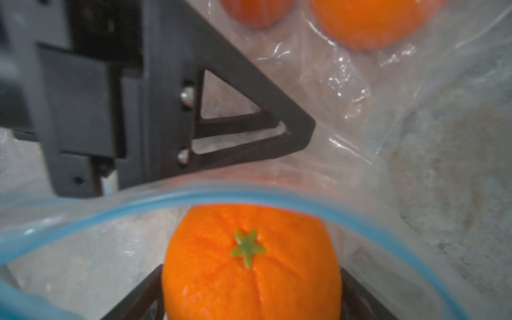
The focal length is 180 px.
lateral delta fingertips to the orange seen at (265,274)
Use a full sentence. Answer: The left-right offset of the orange seen at (265,274) with respect to the end effector is 0.005 metres to the right.
